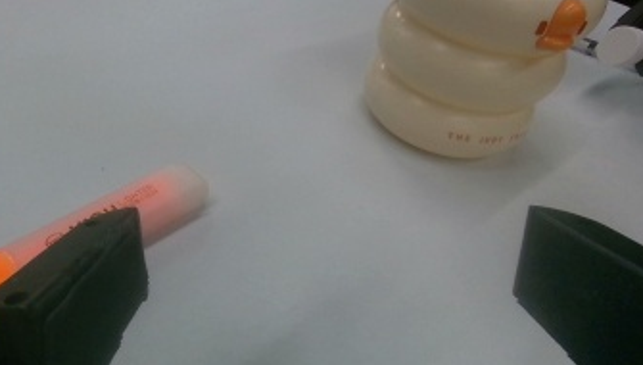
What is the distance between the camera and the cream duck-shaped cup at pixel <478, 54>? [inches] 8.0 in
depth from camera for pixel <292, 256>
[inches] 7.0 in
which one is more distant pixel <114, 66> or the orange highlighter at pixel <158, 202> Pixel <114, 66>
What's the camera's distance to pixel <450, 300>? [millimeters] 176 mm
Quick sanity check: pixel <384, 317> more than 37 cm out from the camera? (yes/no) No
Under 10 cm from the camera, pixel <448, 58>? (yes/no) No
